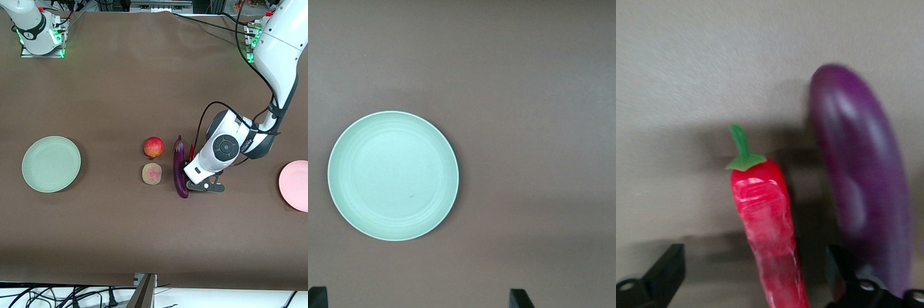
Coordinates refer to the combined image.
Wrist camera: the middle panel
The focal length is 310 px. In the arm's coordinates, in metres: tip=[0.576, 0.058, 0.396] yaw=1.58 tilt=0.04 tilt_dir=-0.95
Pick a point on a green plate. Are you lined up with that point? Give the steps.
Green plate: at (394, 176)
Spot straight below the gripper: (440, 187)
Offset right in the image ≈ -0.081 m
Offset up in the image ≈ 0.020 m
Image right, in the arm's axes = (cos(yaw), sin(yaw)) = (cos(1.58), sin(1.58)) = (-0.009, 1.000)
Image up, in the arm's axes = (-sin(yaw), cos(yaw)) = (-1.000, -0.009)
Move = offset right · image right + offset up · image up = -0.081 · (-0.009, 1.000) + 0.020 · (-1.000, -0.009) = (-0.019, -0.081) m
New position = tip + move = (0.576, 0.058) + (-0.019, -0.081) = (0.557, -0.023) m
Length of the move = √((-0.019)² + (-0.081)²) = 0.083 m
Lined up (within 0.02 m)? 0.083 ≥ 0.02, so no
